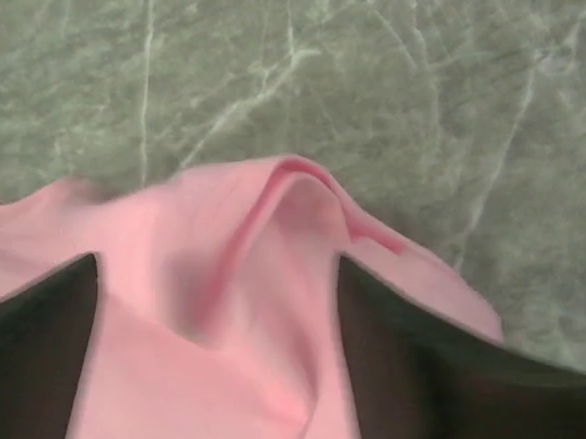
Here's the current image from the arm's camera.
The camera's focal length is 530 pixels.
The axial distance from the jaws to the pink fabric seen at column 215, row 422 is 4 cm.
